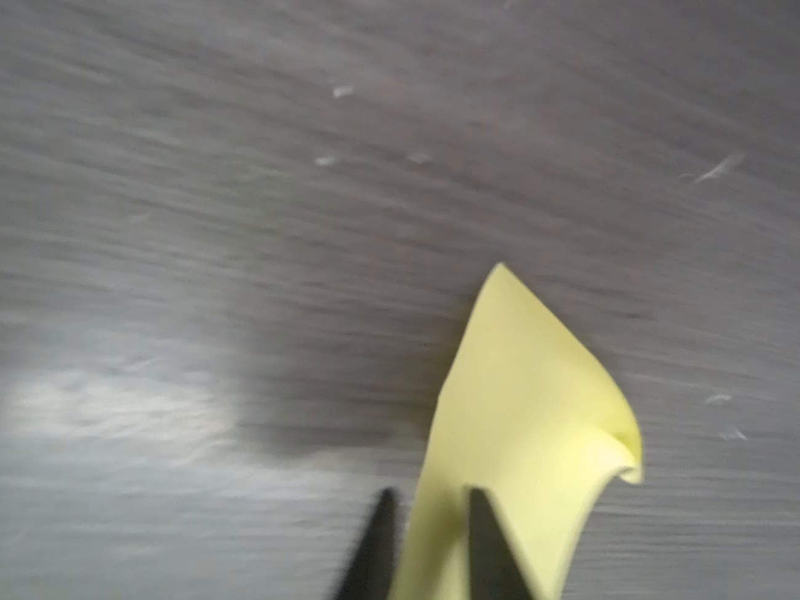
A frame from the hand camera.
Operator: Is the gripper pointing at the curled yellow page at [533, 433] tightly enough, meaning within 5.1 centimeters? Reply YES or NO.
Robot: YES.
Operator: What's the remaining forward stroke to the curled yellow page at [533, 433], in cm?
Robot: 1.9 centimeters.
